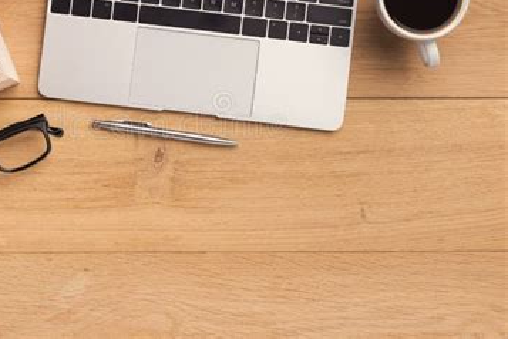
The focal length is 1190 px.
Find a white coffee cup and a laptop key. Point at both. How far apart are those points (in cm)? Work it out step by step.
White coffee cup: pixel (433, 33), depth ≈ 104.7 cm
Laptop key: pixel (189, 20), depth ≈ 108.9 cm
Offset in the image plane ≈ 21.4 cm
Depth offset = 108.9 − 104.7 = 4.2 cm
Straight-line distance = √(offset in the image plane² + depth offset²) = √(21.4² + 4.2²) = 21.8 cm
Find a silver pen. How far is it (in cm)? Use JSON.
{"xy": [161, 133], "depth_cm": 108.4}
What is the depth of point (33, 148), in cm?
109.6
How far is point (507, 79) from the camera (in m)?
1.10
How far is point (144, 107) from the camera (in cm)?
108.7
